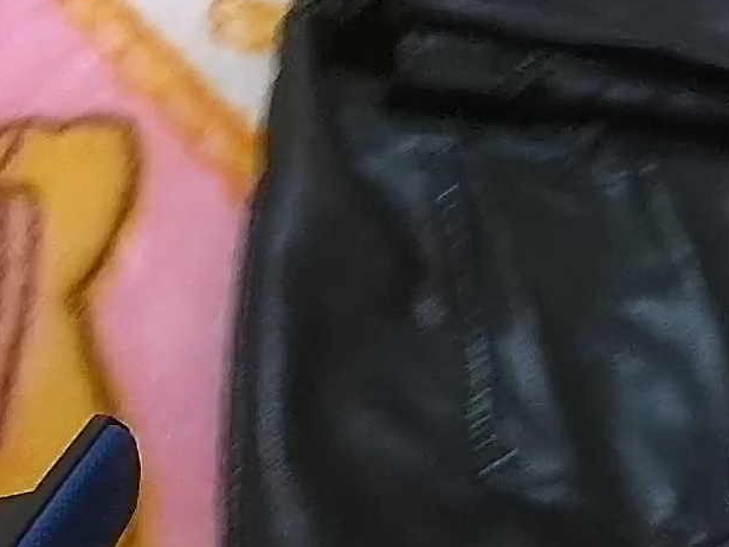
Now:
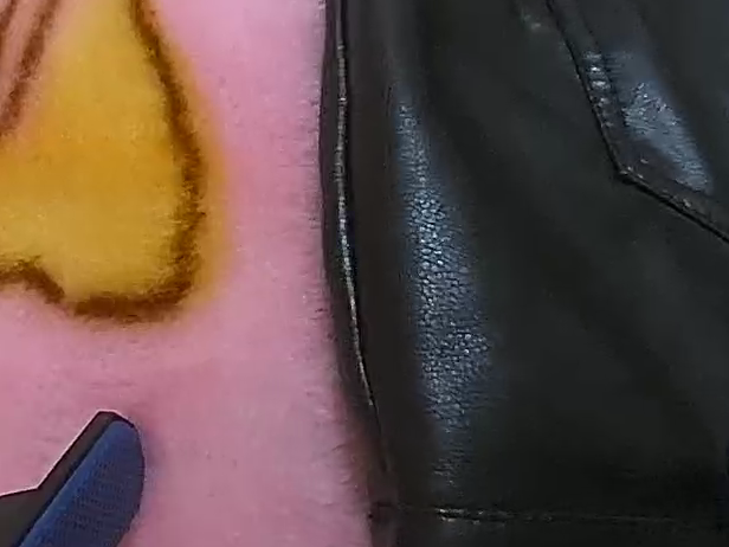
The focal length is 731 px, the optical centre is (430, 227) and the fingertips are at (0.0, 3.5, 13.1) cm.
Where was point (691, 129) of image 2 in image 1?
[565, 411]
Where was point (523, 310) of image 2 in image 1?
out of view
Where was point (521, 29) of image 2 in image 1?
[409, 325]
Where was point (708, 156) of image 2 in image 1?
[579, 436]
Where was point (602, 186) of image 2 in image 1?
[462, 490]
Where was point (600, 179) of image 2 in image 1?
[461, 483]
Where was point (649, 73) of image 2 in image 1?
[531, 357]
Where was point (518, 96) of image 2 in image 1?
[394, 407]
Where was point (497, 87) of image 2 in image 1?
[373, 401]
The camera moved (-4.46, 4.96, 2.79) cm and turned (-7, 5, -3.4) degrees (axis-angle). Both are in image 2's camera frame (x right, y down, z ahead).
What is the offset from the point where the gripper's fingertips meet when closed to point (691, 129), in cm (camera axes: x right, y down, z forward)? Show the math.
In image 1: (565, 411)
Lens distortion: small
With the camera's turn undone = (565, 411) rotated by (7, -5, 3.4) degrees = (489, 322)
Parallax in x = 489 - 691 = -202 px
Pixels from centre = 489 - 430 = 59 px
Depth = (focal length · move right - pixels from centre · move ahead) / parallax = (731 · (-4.46) - 59 · 2.79) / (-202) = (-3260.26 - 164.61) / (-202) = -3424.87 / (-202) = 17.0 cm
Right of the camera ≈ 6.4 cm
Down from the camera ≈ -2.4 cm
Offset = (right, down, depth) - fingertips = (6.4, -2.4, 17.0) - (0.0, 3.5, 13.1) = (6.4, -5.9, 3.9) cm
Between the fingers? no
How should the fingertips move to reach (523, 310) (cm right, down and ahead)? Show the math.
In image 1: out of view, so can't triangulate
Estimated depth ≈ 11.5 cm
Right of the camera = (x - centre x) · depth / focal length = (523 - 430) · 11.5 / 731 = 1.5 cm
Down from the camera = (y - centre y) · depth / focal length = (310 - 227) · 11.5 / 731 = 1.3 cm
Offset = (right, down, depth) - fingertips = (1.5, 1.3, 11.5) - (0.0, 3.5, 13.1) = (1.5, -2.2, -1.6) cm
Between the fingers? no
